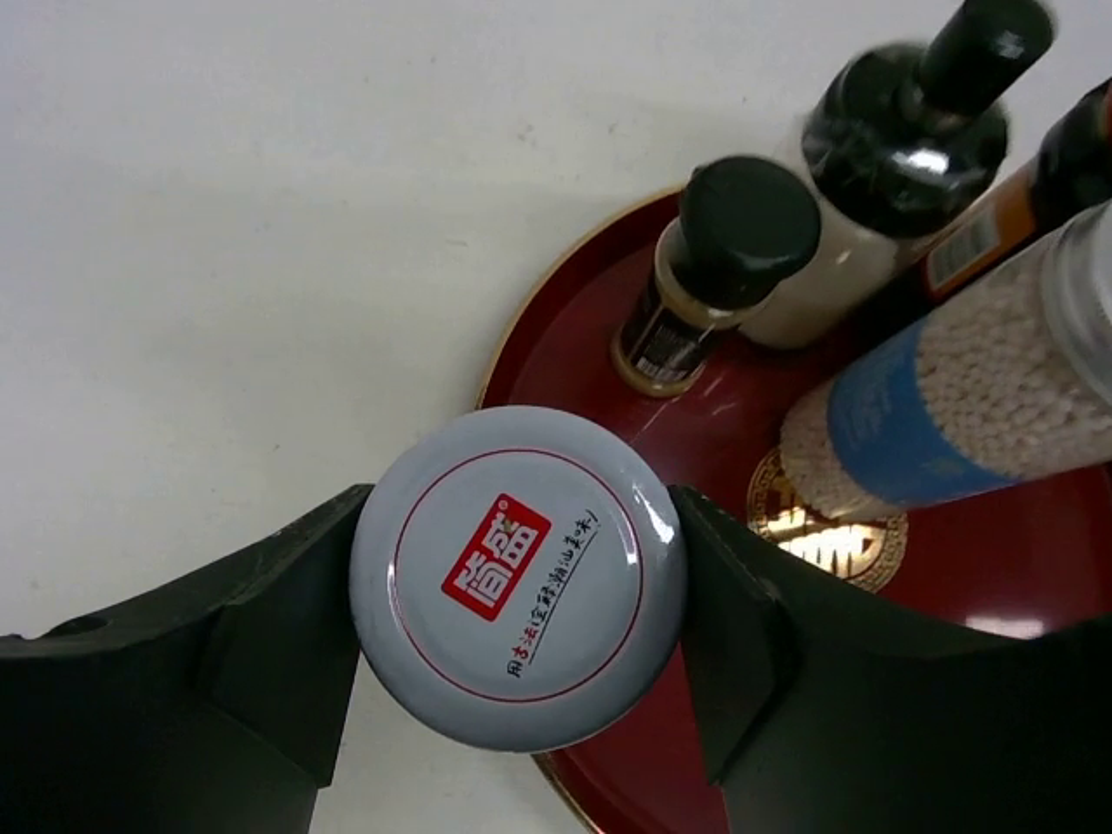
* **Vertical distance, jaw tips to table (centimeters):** 11.7
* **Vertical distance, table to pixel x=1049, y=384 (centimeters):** 13.1
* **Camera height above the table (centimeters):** 26.5
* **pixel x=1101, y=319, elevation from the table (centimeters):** 15.0
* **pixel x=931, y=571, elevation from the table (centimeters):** 0.0
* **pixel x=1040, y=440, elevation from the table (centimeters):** 11.6
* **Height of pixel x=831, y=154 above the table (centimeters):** 10.3
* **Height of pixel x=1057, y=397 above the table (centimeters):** 13.0
